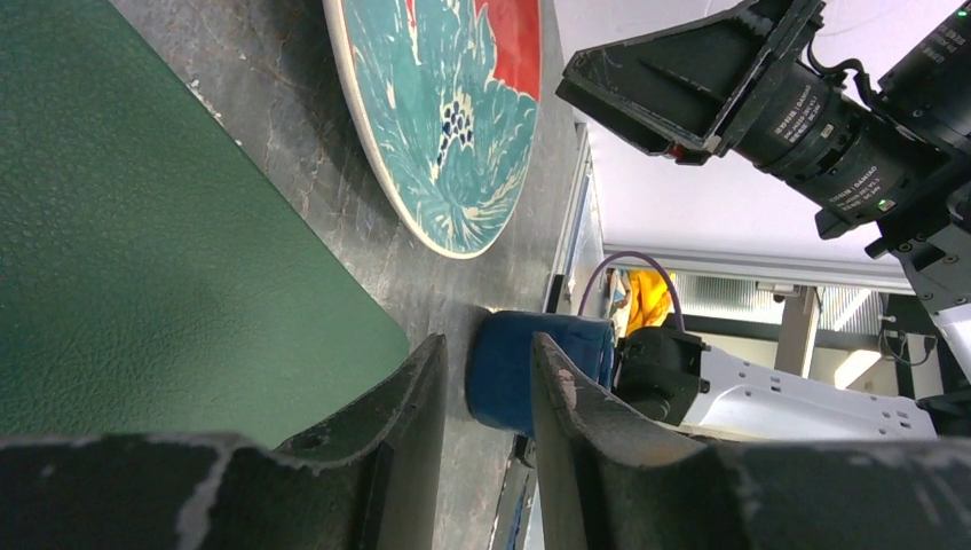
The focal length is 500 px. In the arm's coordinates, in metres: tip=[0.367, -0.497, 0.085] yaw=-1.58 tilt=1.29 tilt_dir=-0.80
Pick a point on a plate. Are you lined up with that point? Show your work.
Plate: pixel (440, 65)
Going straight down, the gripper lands at: (303, 319)
Gap right in the image ≈ 0.083 m
Gap up in the image ≈ 0.106 m
Image right, in the arm's axes = (cos(yaw), sin(yaw)) = (cos(-1.58), sin(-1.58)) = (-0.009, -1.000)
Image up, in the arm's axes = (-sin(yaw), cos(yaw)) = (1.000, -0.009)
Move = gap right × image right + gap up × image up = 0.083 × (-0.009, -1.000) + 0.106 × (1.000, -0.009) = (0.105, -0.084) m
Target = tip + move = (0.367, -0.497) + (0.105, -0.084) = (0.472, -0.581) m
Length of the move = √(0.105² + (-0.084)²) = 0.134 m
Lined up (within 0.02 m)? 0.134 ≥ 0.02, so no
